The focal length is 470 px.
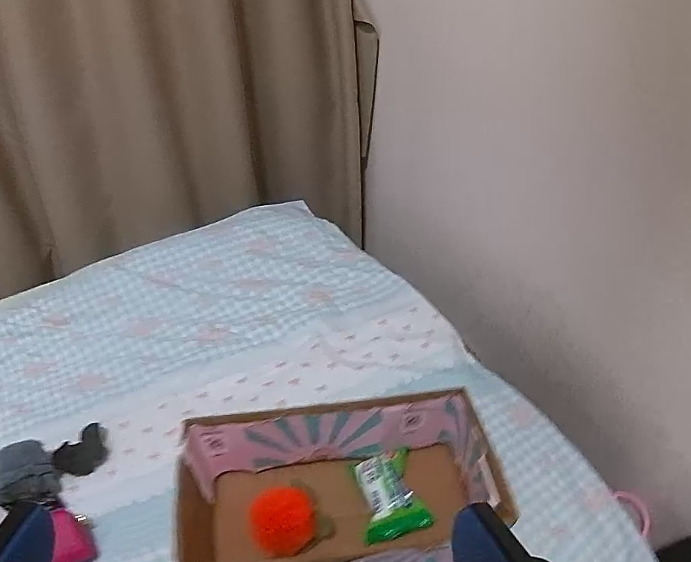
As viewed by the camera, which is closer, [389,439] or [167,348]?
[389,439]

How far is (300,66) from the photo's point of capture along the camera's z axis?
101.1 centimetres

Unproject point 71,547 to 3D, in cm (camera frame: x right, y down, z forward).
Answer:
(-30.1, 29.3, 39.9)

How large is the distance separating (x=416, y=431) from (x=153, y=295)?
513 mm

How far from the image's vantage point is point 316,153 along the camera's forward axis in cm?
116.0

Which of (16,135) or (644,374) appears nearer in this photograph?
(644,374)

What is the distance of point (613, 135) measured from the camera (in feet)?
1.854

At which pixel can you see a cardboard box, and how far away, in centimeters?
[326, 436], 51.5 centimeters

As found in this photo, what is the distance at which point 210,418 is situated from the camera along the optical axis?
47.9cm

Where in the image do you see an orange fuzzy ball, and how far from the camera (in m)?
[282, 521], 0.427 m

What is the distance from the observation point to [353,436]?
0.520m

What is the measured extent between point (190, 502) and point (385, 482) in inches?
8.30

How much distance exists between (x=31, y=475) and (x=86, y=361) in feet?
0.787

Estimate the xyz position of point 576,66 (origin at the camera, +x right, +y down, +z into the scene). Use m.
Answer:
(0.344, -0.319, 0.574)

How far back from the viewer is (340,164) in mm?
1149

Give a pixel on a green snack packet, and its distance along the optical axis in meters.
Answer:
[392,498], 0.462 meters

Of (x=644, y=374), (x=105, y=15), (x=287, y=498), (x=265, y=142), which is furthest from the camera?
(x=265, y=142)

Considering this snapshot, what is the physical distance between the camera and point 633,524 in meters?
0.481

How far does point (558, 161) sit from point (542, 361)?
35.2 centimetres

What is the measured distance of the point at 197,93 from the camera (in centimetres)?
91.0
